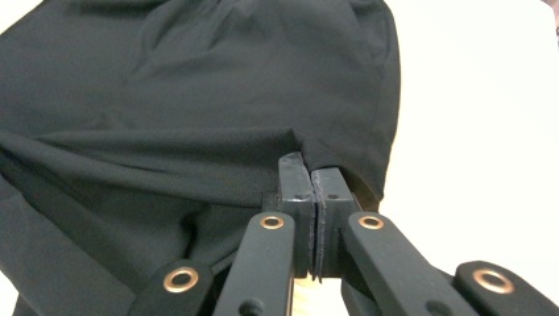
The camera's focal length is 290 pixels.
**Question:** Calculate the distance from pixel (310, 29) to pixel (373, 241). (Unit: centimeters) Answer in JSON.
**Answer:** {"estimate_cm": 24.0}

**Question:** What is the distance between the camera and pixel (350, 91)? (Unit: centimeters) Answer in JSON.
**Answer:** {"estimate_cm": 23.4}

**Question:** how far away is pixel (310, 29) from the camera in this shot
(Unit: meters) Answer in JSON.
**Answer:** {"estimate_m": 0.261}

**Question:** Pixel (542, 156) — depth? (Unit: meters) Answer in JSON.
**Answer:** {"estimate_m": 0.197}

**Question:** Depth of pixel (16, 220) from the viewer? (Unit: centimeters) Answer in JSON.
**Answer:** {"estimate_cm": 19.1}

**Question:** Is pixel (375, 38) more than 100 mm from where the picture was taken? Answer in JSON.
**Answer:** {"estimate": true}

